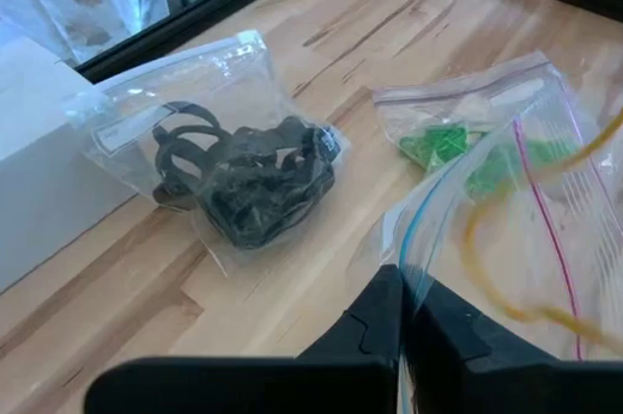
<question>Before the grasp: does the bag at x=205, y=139 fit within a 8cm grip aperture?
a: No
b: Yes</question>
<answer>a</answer>
<question>How far are the white box at x=43, y=193 and the bag at x=205, y=139 from each other?
a: 56.2cm
b: 10.1cm
c: 31.7cm
d: 17.8cm</question>
<answer>b</answer>
<question>Please tell me the depth of the bag at x=205, y=139 as seen from the camera.
a: 25.6cm
b: 50.7cm
c: 100.3cm</question>
<answer>a</answer>
